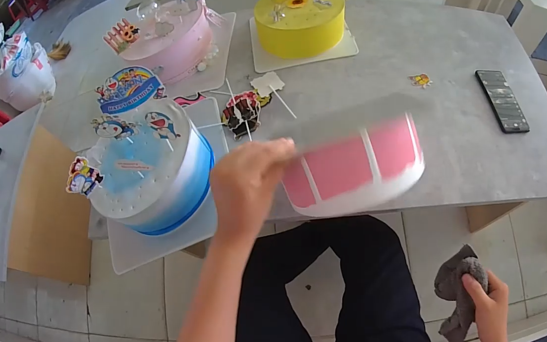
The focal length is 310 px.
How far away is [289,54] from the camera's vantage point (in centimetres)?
59.2

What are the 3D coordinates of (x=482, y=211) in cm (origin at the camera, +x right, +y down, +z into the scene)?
(66.5, 11.3, 80.6)

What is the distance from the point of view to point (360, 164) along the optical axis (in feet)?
0.96

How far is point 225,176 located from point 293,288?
0.68m

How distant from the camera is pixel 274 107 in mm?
546

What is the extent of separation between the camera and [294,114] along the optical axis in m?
0.53

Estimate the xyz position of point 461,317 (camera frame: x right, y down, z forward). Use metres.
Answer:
(0.238, 0.188, 0.306)

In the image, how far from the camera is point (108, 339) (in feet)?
2.97

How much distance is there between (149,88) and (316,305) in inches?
28.96

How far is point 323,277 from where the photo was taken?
0.85m

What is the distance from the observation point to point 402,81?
52.9 centimetres

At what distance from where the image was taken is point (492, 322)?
0.27 meters

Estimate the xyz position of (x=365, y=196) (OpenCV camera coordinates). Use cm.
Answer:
(9.5, 2.5, 30.4)

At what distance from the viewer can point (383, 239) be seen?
0.58m
